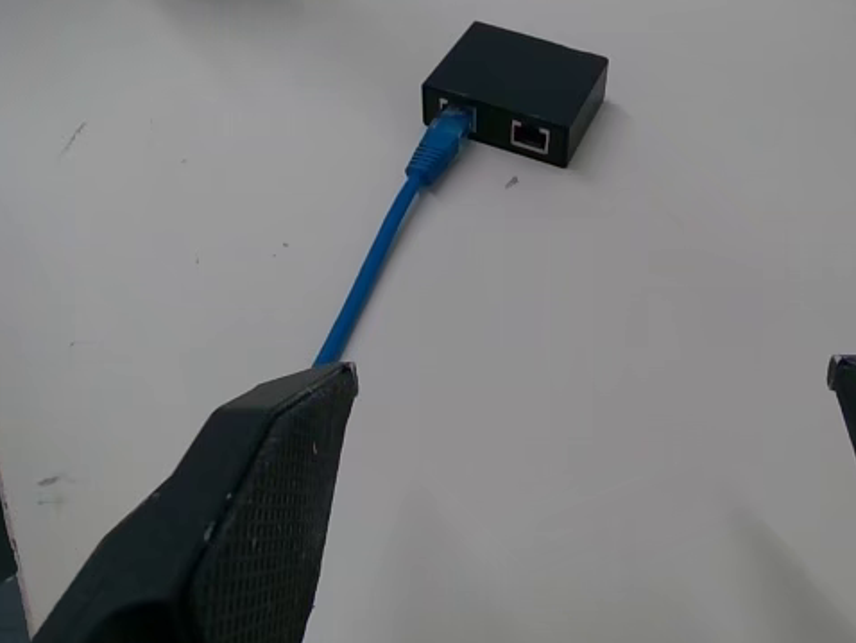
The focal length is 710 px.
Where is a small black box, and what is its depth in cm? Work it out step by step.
Position in the image: (530, 94)
Endpoints: (435, 69), (593, 115)
Span in the image = √((593 − 435)² + (115 − 69)²) = 165 px
True span ≈ 5.7 cm
Depth = focal length × true span / span in the image = 710 × 5.7 / 165 = 24.5 cm
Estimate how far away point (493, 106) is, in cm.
23.6
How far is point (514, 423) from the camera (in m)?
0.18
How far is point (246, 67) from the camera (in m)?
0.27
